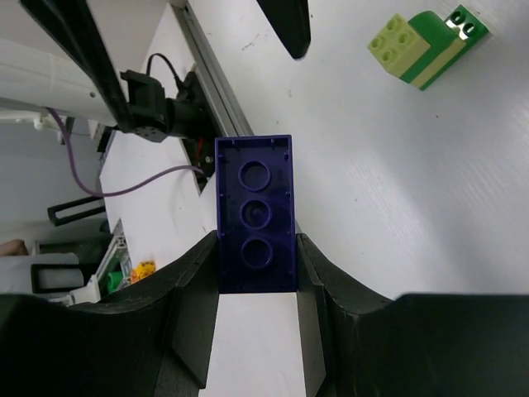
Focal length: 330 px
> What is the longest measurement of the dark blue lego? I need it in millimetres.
approx. 62 millimetres
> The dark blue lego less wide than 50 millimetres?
yes
